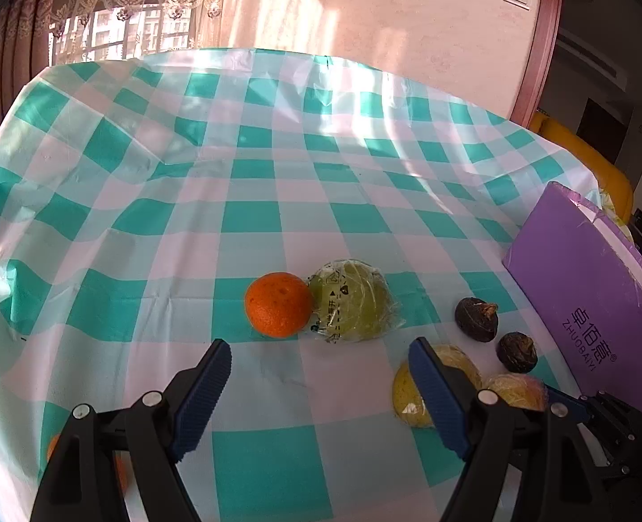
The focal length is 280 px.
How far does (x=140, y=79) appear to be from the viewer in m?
0.317

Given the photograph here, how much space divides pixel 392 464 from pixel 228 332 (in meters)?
0.130

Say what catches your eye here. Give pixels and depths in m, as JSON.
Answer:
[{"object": "plastic-wrapped green fruit", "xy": [352, 302], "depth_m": 0.166}]

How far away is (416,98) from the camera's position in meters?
0.499

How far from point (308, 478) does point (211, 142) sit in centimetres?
44.9

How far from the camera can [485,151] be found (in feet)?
1.588

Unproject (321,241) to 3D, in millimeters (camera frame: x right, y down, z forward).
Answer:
(1, -18, 253)

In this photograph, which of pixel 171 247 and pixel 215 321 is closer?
pixel 215 321

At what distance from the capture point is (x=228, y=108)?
41.7 centimetres

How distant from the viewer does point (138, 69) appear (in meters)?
0.324

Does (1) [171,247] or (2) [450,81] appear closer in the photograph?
(1) [171,247]

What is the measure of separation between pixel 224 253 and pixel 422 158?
16.59 inches

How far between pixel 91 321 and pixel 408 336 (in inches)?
9.08

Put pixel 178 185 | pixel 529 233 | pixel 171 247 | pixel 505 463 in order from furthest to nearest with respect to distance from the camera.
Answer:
pixel 178 185 > pixel 529 233 > pixel 171 247 > pixel 505 463

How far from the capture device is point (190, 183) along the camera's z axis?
0.297 metres

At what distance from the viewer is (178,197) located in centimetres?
27.2

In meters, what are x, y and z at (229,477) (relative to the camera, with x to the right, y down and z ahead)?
(-0.047, 0.109, 0.102)

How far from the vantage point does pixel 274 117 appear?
17.75 inches
